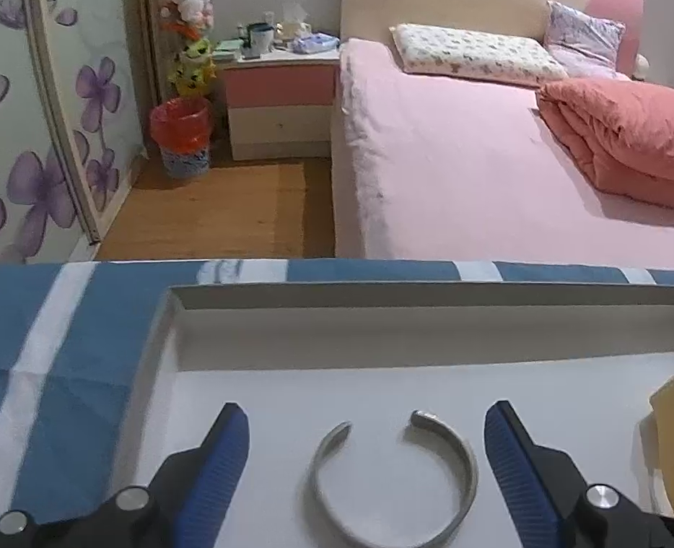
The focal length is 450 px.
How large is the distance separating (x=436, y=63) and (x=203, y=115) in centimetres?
91.4

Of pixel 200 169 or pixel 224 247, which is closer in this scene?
pixel 224 247

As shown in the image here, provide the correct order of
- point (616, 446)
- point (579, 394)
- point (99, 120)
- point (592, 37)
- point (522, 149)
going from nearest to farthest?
1. point (616, 446)
2. point (579, 394)
3. point (522, 149)
4. point (99, 120)
5. point (592, 37)

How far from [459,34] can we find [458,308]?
179.6cm

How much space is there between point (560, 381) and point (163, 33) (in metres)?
2.029

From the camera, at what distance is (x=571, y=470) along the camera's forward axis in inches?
3.01

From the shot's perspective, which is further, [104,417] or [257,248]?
[257,248]

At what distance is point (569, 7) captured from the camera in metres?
1.575

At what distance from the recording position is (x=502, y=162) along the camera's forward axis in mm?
1030

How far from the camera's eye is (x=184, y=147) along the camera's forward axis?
1.669 m

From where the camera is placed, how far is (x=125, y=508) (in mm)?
64

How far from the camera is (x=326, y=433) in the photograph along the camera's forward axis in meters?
0.183

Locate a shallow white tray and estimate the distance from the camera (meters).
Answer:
[441, 300], 0.211 meters

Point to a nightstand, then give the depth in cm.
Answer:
(283, 105), 169.7 cm

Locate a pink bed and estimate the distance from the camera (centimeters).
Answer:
(514, 177), 97.8 centimeters

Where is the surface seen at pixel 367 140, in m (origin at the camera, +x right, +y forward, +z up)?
(0.074, 1.088, 0.339)

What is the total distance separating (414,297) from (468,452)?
3.07 inches

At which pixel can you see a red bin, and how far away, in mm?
(182, 134), 1635 mm

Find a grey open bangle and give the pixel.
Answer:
(392,492)

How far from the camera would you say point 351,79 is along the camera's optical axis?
4.700 ft

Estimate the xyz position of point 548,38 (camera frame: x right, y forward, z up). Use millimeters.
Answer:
(936, 1647, 1093)

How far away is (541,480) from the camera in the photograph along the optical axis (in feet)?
0.245
